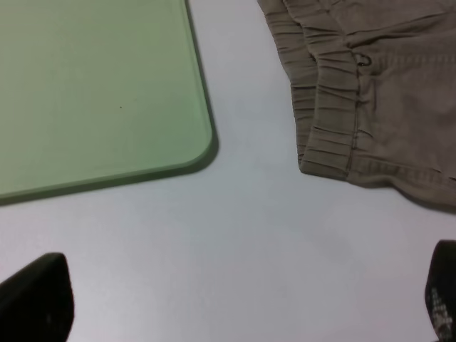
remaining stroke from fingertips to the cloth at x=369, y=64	343 mm
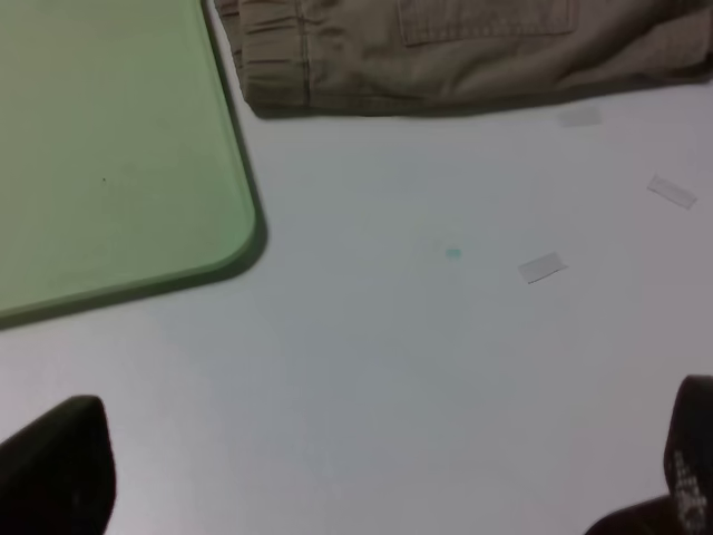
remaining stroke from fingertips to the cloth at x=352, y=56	355 mm
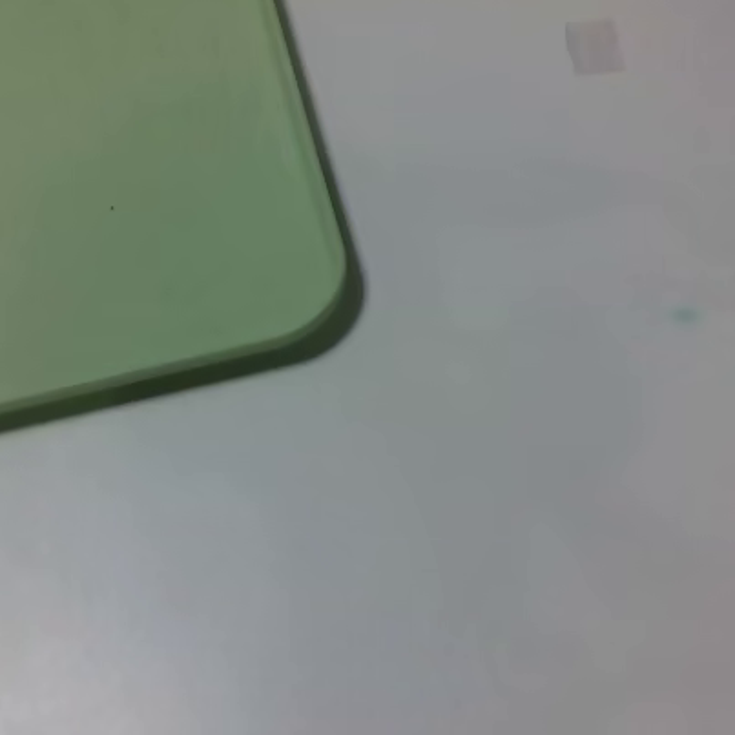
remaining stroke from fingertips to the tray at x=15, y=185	340 mm
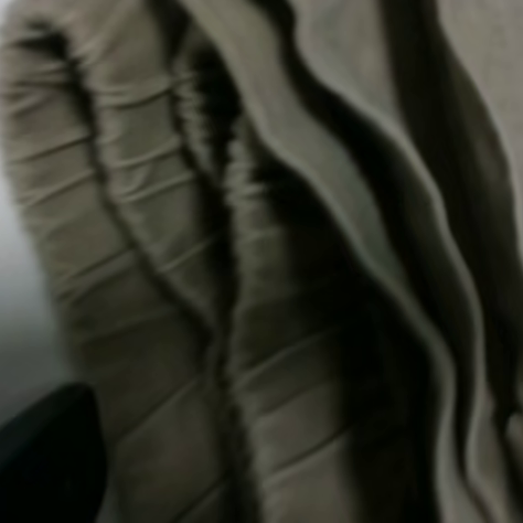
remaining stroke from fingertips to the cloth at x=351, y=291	10 mm
